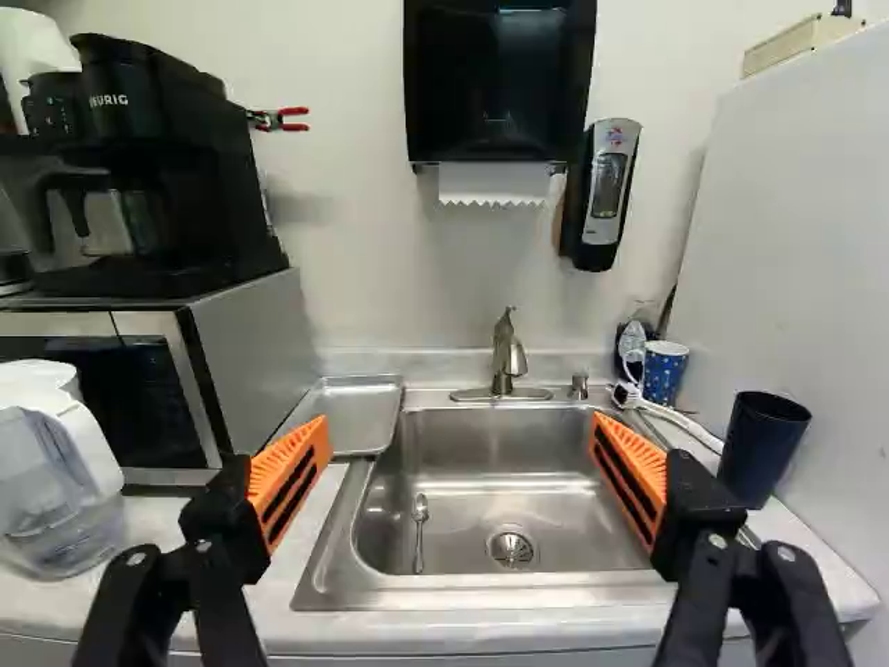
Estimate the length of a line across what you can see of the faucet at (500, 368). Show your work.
True size ≈ 19.9 cm
Edge pixels: (499, 319), (501, 399)
Size in pixels = √((501 - 499)² + (399 - 319)²) = 80 px
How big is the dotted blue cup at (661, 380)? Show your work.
True size ≈ 14.3 cm
Edge pixels: (657, 402), (669, 342)
Size in pixels = √((669 - 657)² + (402 - 342)²) = 61 px
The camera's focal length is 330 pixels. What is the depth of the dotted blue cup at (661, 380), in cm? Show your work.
Distance = focal length · true size / size in pixels = 330 · 14.3 / 61 = 77.4 cm
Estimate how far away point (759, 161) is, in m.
0.567
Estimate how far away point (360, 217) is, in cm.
77.7
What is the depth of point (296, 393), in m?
0.764
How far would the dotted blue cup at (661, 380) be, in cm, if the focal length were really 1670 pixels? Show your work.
Distance = focal length · true size / size in pixels = 1670 · 14.3 / 61 = 391.5 cm
